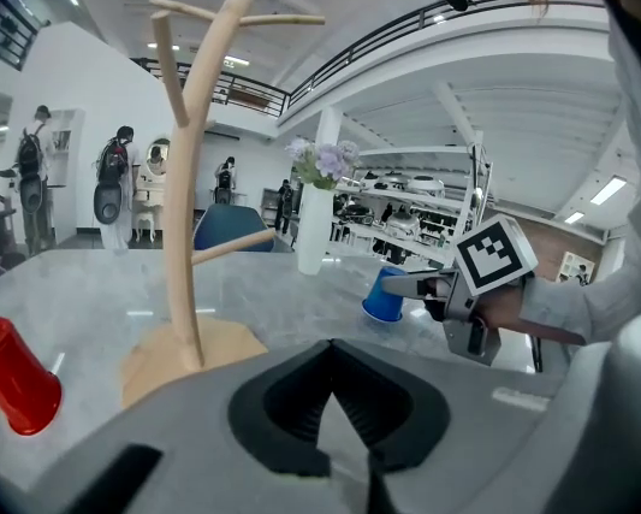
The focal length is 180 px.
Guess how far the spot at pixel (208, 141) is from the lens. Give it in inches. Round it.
Around 148 in.
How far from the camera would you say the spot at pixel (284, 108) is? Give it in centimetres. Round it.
Roughly 395 cm from the viewpoint.
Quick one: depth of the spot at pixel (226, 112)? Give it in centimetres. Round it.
Estimated at 317 cm.
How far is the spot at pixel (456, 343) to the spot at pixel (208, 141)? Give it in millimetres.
Around 5628 mm, point to point.
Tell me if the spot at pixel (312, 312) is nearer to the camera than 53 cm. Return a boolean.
true
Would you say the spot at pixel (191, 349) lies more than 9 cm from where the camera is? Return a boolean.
true
